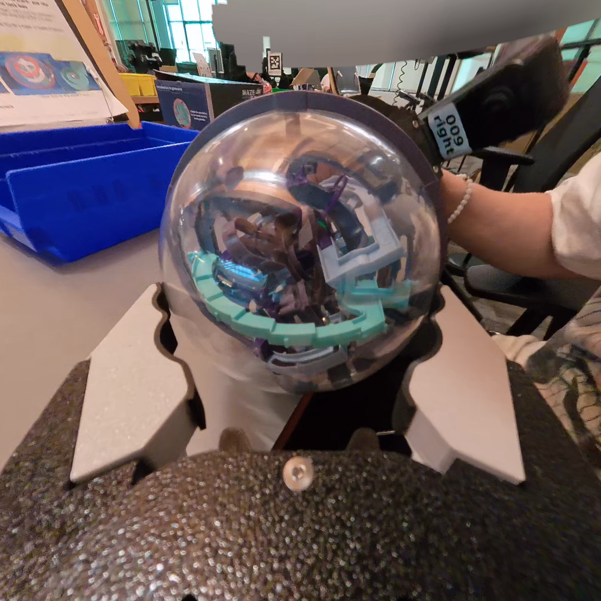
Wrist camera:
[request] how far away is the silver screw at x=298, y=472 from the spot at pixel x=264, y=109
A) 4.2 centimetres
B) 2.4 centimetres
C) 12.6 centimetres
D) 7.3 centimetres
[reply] C
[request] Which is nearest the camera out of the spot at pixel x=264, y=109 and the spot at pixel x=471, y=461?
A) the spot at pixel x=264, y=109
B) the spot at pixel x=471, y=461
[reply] B
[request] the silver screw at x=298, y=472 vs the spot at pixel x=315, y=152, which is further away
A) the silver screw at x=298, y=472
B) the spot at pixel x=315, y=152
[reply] B
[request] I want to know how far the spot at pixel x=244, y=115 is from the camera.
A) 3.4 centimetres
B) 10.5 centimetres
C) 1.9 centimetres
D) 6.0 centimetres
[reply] B
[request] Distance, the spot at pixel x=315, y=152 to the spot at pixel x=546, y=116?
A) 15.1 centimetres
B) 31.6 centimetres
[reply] A
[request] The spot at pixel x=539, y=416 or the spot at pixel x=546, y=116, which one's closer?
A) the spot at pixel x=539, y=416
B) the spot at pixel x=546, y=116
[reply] A
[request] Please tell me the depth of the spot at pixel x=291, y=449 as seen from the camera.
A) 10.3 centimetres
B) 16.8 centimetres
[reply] B
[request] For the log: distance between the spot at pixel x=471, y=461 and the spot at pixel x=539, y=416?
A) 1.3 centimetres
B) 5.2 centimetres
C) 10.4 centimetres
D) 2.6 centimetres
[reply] D
